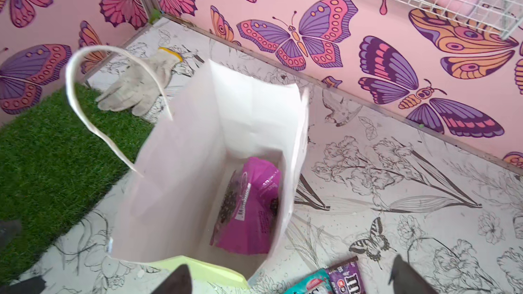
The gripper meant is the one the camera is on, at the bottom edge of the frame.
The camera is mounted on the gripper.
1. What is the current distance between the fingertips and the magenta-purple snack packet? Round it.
Looks like 25 cm.
